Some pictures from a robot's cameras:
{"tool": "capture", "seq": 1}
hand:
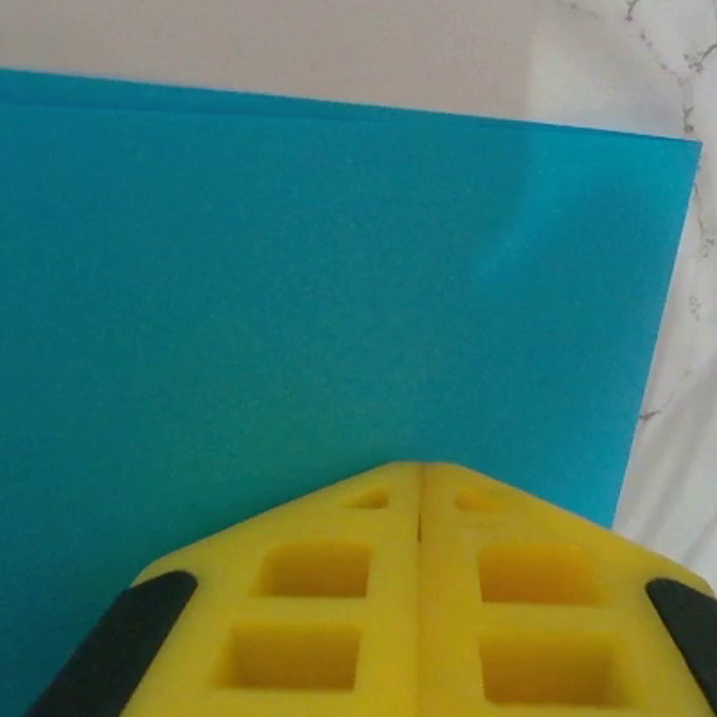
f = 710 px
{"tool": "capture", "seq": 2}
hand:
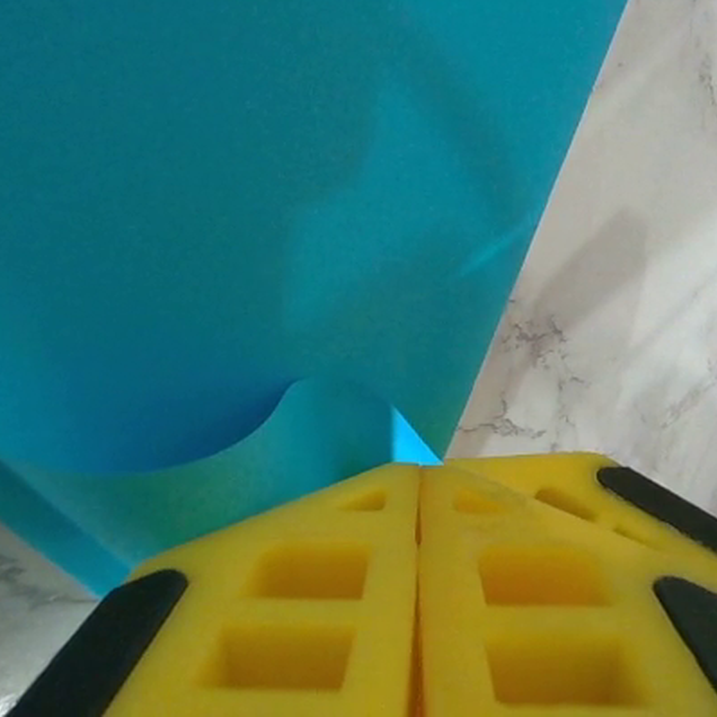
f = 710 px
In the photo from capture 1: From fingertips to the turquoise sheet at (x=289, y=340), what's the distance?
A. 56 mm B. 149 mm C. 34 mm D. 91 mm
C
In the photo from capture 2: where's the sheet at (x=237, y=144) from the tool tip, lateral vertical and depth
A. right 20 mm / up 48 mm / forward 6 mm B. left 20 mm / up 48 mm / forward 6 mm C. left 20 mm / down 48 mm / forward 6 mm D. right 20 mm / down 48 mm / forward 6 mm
B
